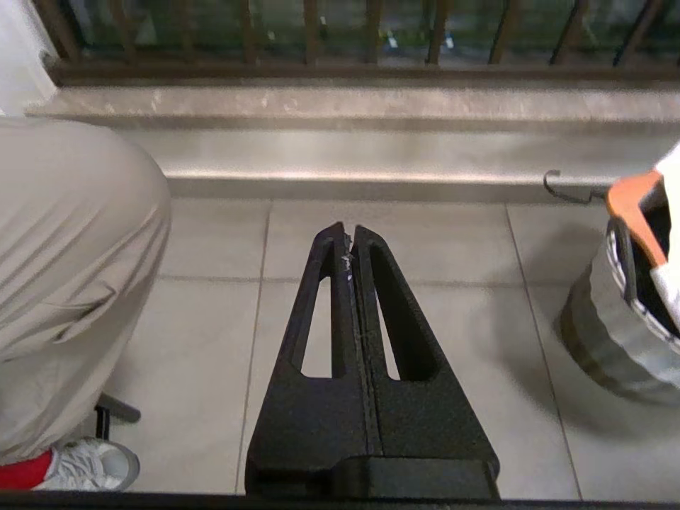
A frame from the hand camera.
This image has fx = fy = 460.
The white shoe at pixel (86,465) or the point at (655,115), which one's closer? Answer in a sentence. Checking the point at (655,115) against the white shoe at pixel (86,465), the one with less depth is the white shoe at pixel (86,465).
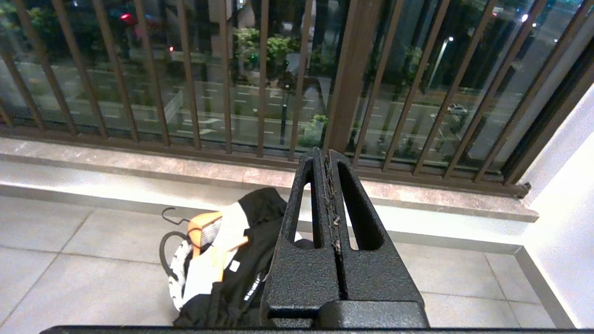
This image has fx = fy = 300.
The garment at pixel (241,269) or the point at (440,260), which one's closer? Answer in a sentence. Checking the point at (440,260) against the garment at pixel (241,269), the one with less depth is the garment at pixel (241,269).
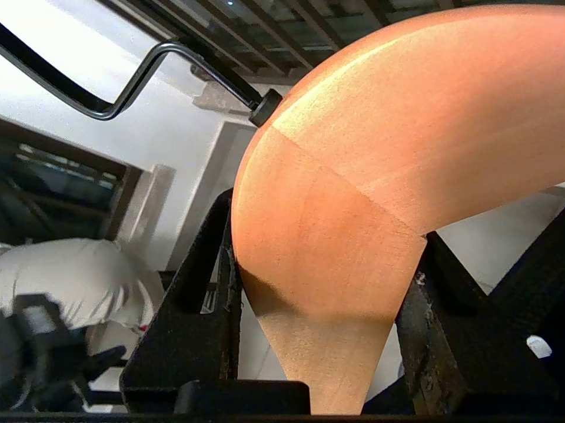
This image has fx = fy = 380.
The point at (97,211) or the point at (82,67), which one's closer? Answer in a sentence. Checking the point at (82,67) against the point at (97,211), the one with less depth is the point at (82,67).
